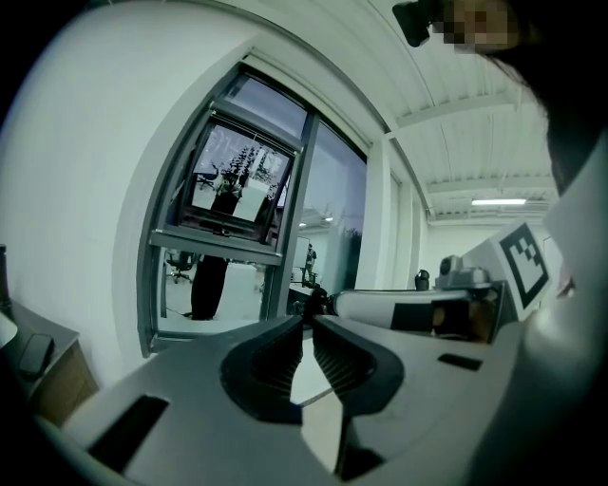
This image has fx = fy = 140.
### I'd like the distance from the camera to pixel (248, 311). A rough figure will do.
Somewhere near 0.9 m.

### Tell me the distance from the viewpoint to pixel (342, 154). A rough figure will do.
1.4 m from the camera.

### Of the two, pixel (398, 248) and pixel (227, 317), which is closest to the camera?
The nearer one is pixel (227, 317).

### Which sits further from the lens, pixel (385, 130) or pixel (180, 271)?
I'd go with pixel (385, 130).

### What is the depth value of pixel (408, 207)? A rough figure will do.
About 1.9 m.

